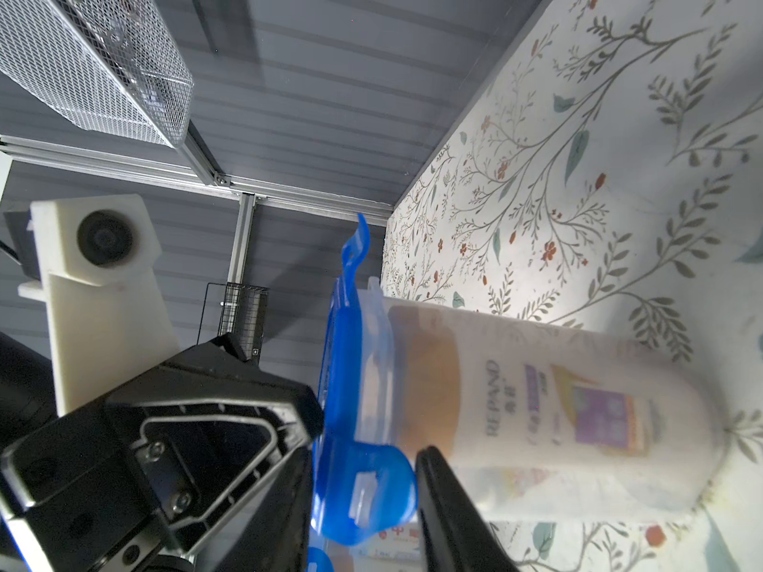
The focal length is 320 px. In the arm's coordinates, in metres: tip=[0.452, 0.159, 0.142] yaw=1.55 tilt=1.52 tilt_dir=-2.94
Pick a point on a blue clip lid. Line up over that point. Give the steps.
Blue clip lid: pixel (365, 499)
Spot straight below the gripper: (463, 474)
Gap right in the image ≈ -0.001 m
Gap up in the image ≈ -0.008 m
Image right, in the arm's axes = (cos(yaw), sin(yaw)) = (cos(1.55), sin(1.55)) = (0.021, 1.000)
Image up, in the arm's axes = (-sin(yaw), cos(yaw)) = (-1.000, 0.021)
Move = gap right × image right + gap up × image up = -0.001 × (0.021, 1.000) + (-0.008) × (-1.000, 0.021) = (0.008, -0.001) m
Goal = tip + move = (0.452, 0.159) + (0.008, -0.001) = (0.460, 0.158) m
Distance to move = √(0.008² + (-0.001)²) = 0.008 m
Lined up to begin with (within 0.02 m)? 0.008 < 0.02, so yes
